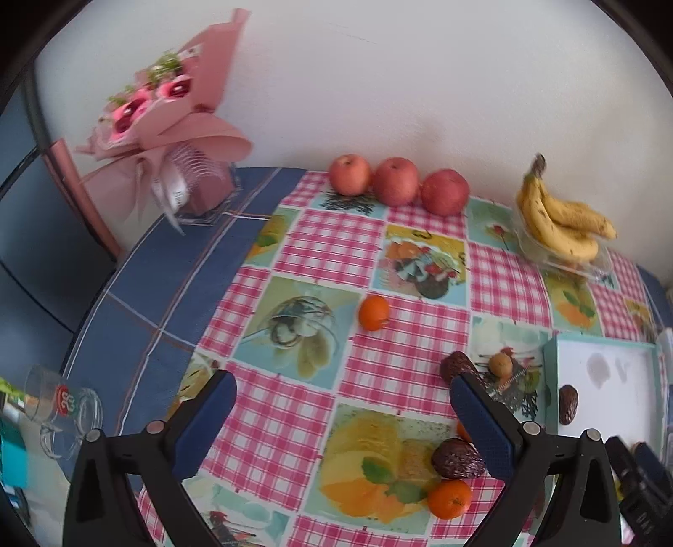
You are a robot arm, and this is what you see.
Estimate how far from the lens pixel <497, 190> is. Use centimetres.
37.1 cm
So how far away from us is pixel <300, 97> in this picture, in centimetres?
34.8 cm
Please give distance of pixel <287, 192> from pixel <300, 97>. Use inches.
7.1 in
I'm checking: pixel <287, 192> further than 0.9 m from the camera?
No
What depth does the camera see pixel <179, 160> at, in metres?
0.254 m
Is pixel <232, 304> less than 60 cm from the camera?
Yes
